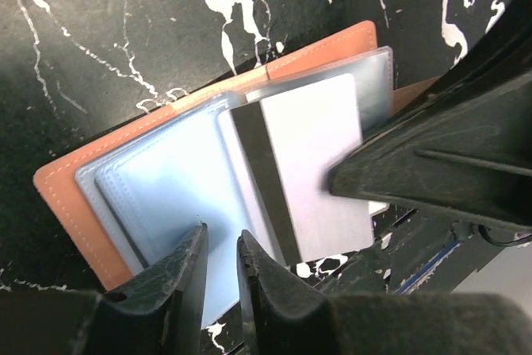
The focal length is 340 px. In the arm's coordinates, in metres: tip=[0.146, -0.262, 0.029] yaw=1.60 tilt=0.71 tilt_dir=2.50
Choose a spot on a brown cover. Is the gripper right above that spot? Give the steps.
Brown cover: pixel (353, 41)
Spot straight below the gripper: (214, 231)
Offset right in the picture ≈ 0.078 m
Offset up in the picture ≈ 0.081 m
Picture right, in the arm's axes = (cos(yaw), sin(yaw)) = (cos(1.60), sin(1.60)) = (-0.029, 1.000)
Picture up, in the arm's axes = (-sin(yaw), cos(yaw)) = (-1.000, -0.029)
Move = offset right × picture right + offset up × picture up = 0.078 × (-0.029, 1.000) + 0.081 × (-1.000, -0.029) = (-0.083, 0.076) m
Target = tip + move = (0.146, -0.262) + (-0.083, 0.076) = (0.063, -0.186) m
Distance to move = √((-0.083)² + 0.076²) = 0.113 m
Lined up (within 0.02 m)? 0.113 ≥ 0.02, so no
